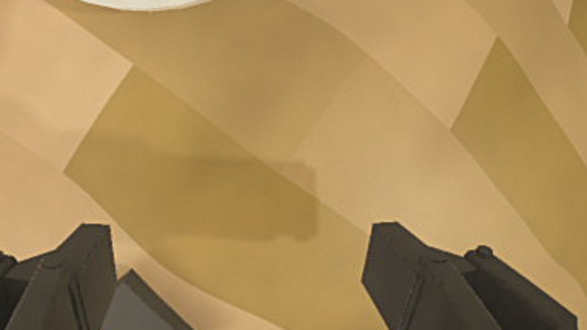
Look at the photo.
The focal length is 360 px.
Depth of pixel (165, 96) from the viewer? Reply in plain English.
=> It's roughly 4.6 in from the lens.
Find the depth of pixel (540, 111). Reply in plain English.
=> Somewhere near 5.9 in.
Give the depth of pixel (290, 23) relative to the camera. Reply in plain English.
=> 4.8 in.
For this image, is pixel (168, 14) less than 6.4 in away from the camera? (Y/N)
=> Y.
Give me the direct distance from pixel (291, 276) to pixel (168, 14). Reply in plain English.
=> About 4.1 in, straight-line.
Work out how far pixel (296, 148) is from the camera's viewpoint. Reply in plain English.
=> I'd estimate 5.0 in.
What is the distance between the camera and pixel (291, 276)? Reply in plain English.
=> The camera is 5.2 in from pixel (291, 276).
